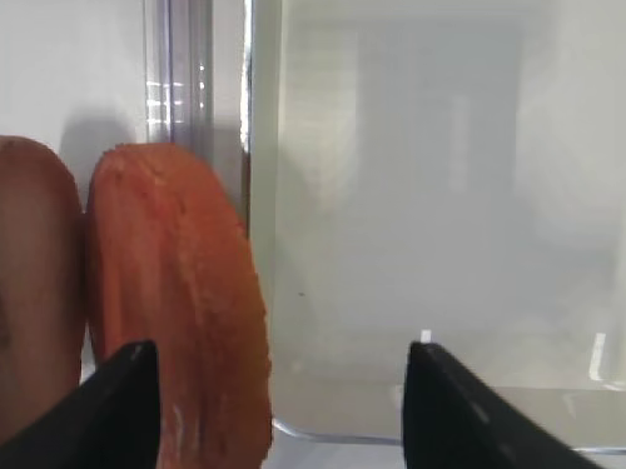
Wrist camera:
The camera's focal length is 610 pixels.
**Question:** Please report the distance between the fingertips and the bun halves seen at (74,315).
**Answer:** Around 9.3 cm.

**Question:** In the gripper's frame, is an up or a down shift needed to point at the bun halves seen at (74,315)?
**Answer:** Down.

